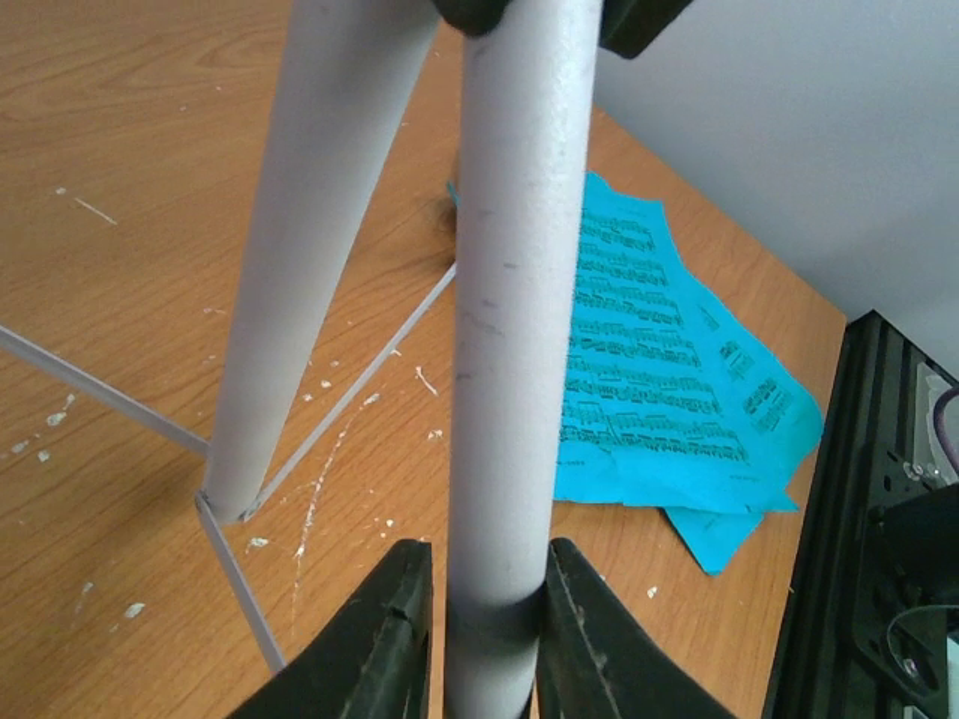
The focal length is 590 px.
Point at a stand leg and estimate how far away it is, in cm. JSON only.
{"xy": [528, 74], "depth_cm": 5.4}
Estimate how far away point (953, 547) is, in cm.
35.0
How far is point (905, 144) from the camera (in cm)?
53.1
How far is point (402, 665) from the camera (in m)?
0.067
